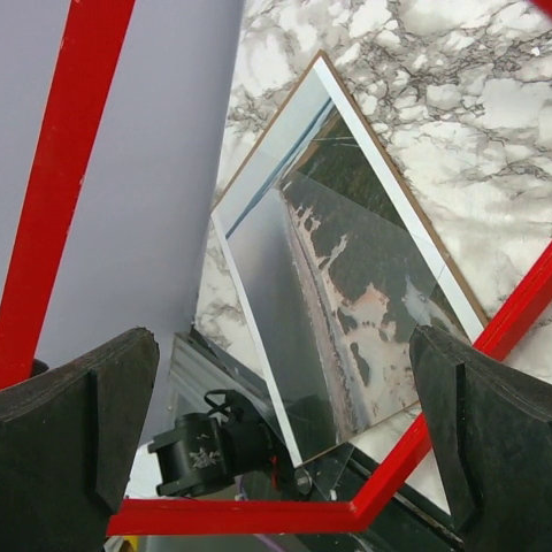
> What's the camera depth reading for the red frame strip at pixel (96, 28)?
18.3 cm
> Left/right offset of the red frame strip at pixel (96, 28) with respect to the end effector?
left 7.8 cm
